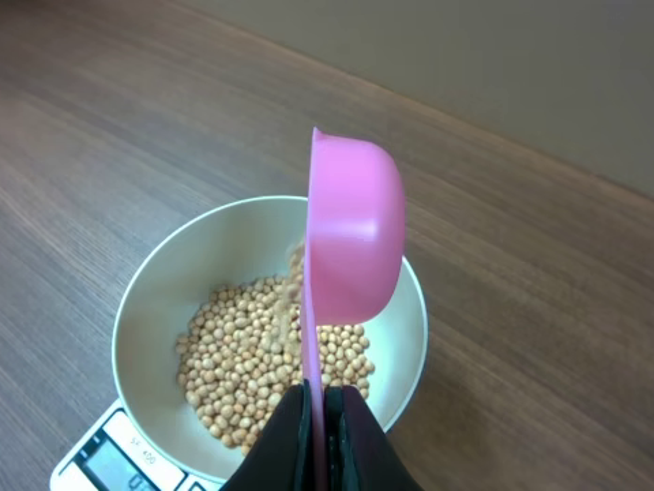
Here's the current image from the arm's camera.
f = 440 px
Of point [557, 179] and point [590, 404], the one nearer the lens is point [590, 404].
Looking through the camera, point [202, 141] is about 47 cm away.
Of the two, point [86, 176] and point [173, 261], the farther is point [86, 176].
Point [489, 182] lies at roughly 43 cm from the camera.
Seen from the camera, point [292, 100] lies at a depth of 51 cm.
